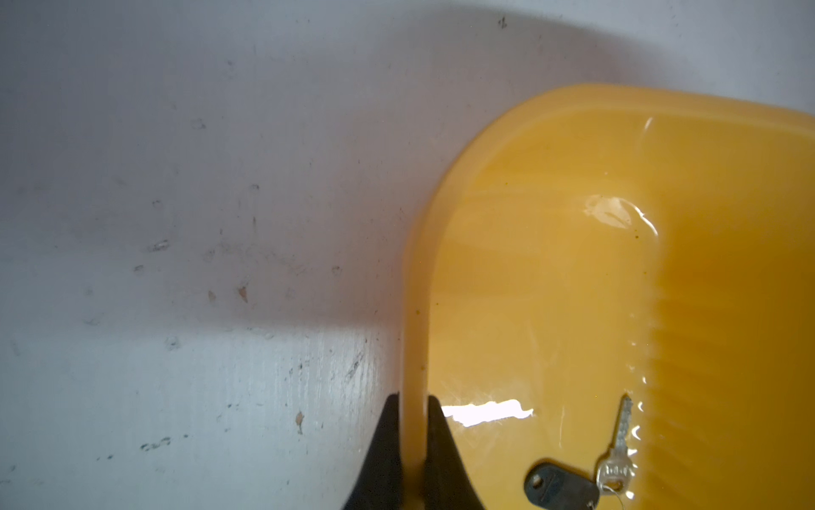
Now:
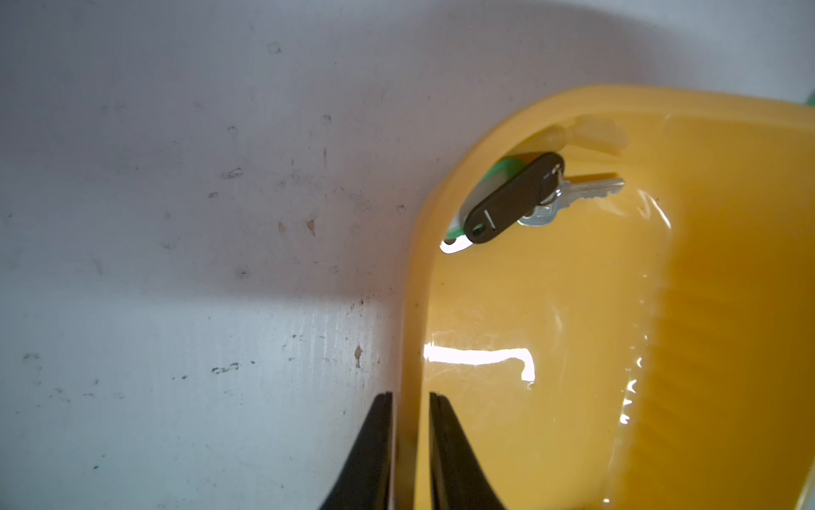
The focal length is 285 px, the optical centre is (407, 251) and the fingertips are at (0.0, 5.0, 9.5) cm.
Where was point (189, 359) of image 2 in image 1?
[116, 437]
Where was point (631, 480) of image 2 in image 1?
out of view
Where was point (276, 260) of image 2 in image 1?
[208, 329]
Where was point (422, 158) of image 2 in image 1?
[356, 220]
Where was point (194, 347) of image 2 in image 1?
[120, 425]
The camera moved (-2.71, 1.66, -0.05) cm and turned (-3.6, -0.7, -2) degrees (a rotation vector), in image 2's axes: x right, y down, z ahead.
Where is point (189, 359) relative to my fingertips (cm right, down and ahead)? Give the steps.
In image 1: (116, 437)
Lens distortion: small
Corrected for the turn = (116, 437) rotated by (3.6, 0.7, 2) degrees = (128, 401)
Parallax in x = 128 - 189 = -61 px
Pixels from centre = 128 - 407 = -279 px
Depth = (focal length * move right - pixels from centre * move ahead) / parallax = (285 * (-2.71) - (-279) * (-0.05)) / (-61) = (-772.35 - 13.95) / (-61) = -786.3 / (-61) = 12.9 cm
Right of the camera ~ -9.9 cm
Down from the camera ~ 4.6 cm
From the fingertips = (right, down, depth) - fingertips = (-9.9, 4.6, 12.9) - (0.0, 5.0, 9.5) = (-9.9, -0.4, 3.4) cm
Between the fingers? no
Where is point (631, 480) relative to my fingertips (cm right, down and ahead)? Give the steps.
In image 1: out of view, so can't triangulate
Estimated depth ~ 16.2 cm
Right of the camera ~ 12.7 cm
Down from the camera ~ 12.2 cm
From the fingertips = (right, down, depth) - fingertips = (12.7, 12.2, 16.2) - (0.0, 5.0, 9.5) = (12.7, 7.2, 6.7) cm
Between the fingers? no
